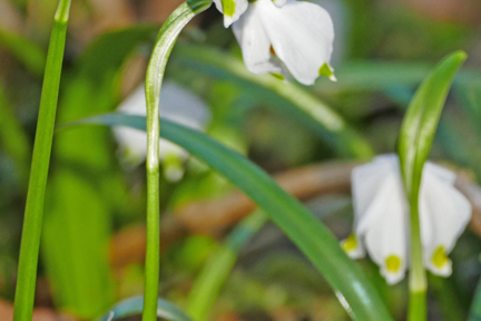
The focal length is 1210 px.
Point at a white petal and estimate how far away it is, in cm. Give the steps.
Pixel: (382, 215)
Endpoints: (374, 159), (392, 283)
Size in pixels = sqrt((392 - 374)^2 + (283 - 159)^2) = 125 px
Real size ≈ 2.3 cm
Depth = focal length * real size / size in pixels = 1210 * 2.3 / 125 = 22.3 cm
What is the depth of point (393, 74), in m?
0.294
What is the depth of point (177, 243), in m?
0.316
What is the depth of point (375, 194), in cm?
22.4
